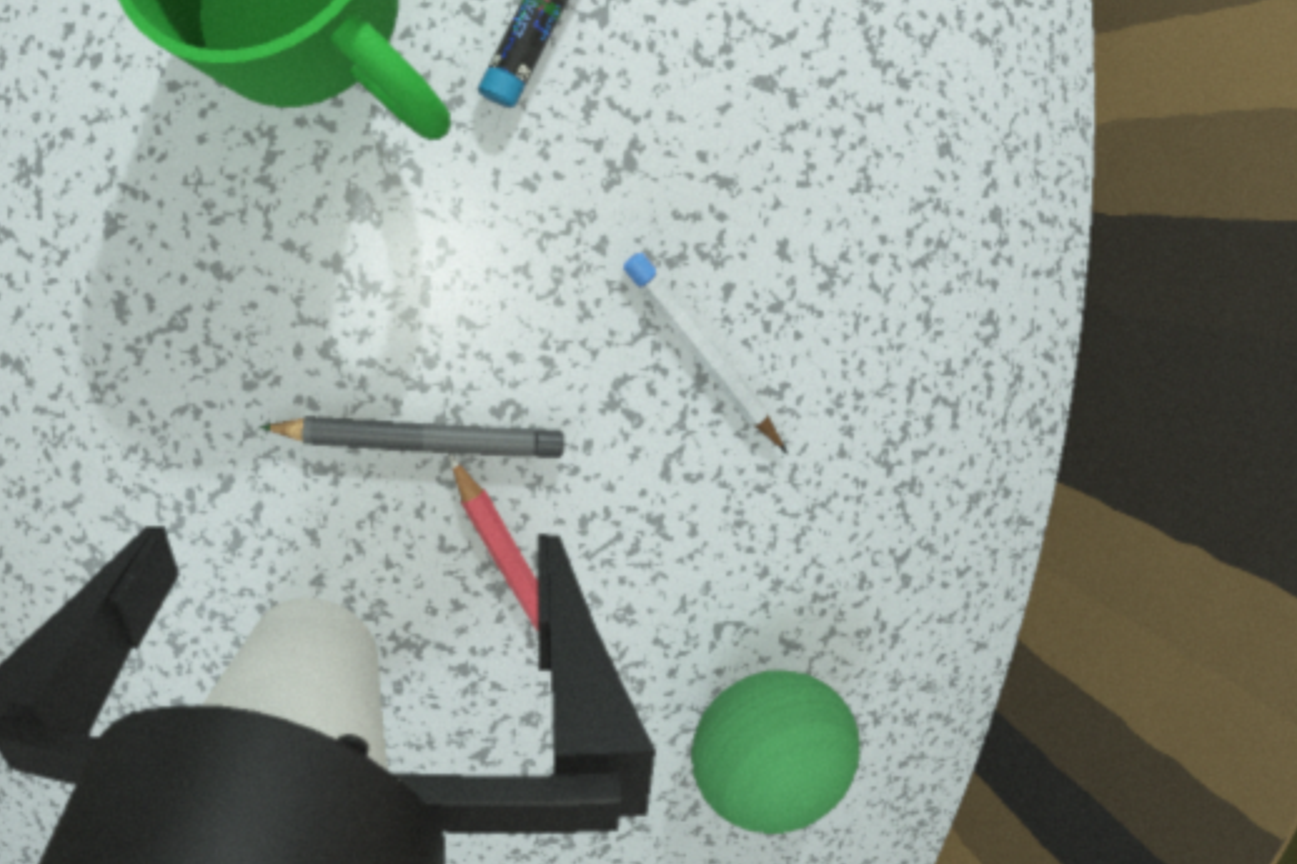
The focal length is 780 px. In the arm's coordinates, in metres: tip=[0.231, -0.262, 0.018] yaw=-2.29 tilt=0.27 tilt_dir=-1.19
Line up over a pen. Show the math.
Pen: at (421, 437)
Spot straight below the gripper: (375, 447)
Error right in the image ≈ 0.016 m
Error up in the image ≈ 0.003 m
Image right, in the arm's axes = (cos(yaw), sin(yaw)) = (cos(-2.29), sin(-2.29)) = (-0.659, -0.752)
Image up, in the arm's axes = (-sin(yaw), cos(yaw)) = (0.752, -0.659)
Move = error right × image right + error up × image up = 0.016 × (-0.659, -0.752) + 0.003 × (0.752, -0.659) = (-0.008, -0.014) m
Target = tip + move = (0.231, -0.262) + (-0.008, -0.014) = (0.223, -0.276) m
Distance to move = √((-0.008)² + (-0.014)²) = 0.016 m
Lined up already (within 0.02 m)? 0.016 < 0.02, so yes
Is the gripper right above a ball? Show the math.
Ball: at (774, 752)
Spot straight below the gripper: (375, 447)
Error right in the image ≈ 0.130 m
Error up in the image ≈ -0.107 m
Image right, in the arm's axes = (cos(yaw), sin(yaw)) = (cos(-2.29), sin(-2.29)) = (-0.659, -0.752)
Image up, in the arm's axes = (-sin(yaw), cos(yaw)) = (0.752, -0.659)
Move = error right × image right + error up × image up = 0.130 × (-0.659, -0.752) + (-0.107) × (0.752, -0.659) = (-0.166, -0.027) m
Target = tip + move = (0.231, -0.262) + (-0.166, -0.027) = (0.065, -0.289) m
Distance to move = √((-0.166)² + (-0.027)²) = 0.168 m
Lined up (within 0.02 m)? 0.168 ≥ 0.02, so no
